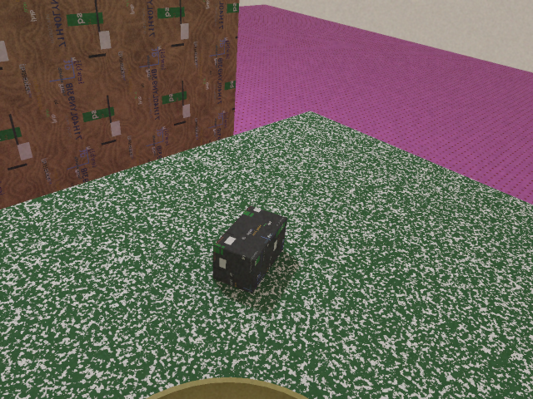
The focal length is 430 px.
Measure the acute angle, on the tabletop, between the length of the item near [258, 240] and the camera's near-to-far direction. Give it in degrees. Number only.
21

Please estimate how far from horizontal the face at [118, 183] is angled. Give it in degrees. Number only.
0

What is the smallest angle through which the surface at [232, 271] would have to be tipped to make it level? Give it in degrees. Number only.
90

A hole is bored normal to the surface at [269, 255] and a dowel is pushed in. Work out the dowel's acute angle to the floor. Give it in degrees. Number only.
0

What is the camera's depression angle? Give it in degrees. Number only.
33

